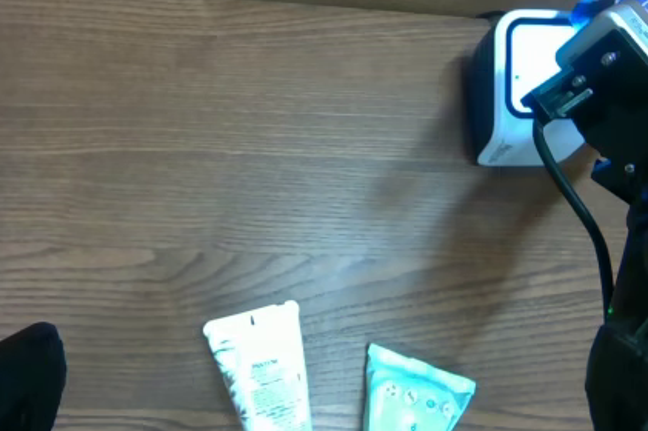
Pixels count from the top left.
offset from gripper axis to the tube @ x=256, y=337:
Left 0.046 meters; down 0.209 meters.
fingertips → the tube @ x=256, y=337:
0.307 meters.
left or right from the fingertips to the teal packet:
Right.
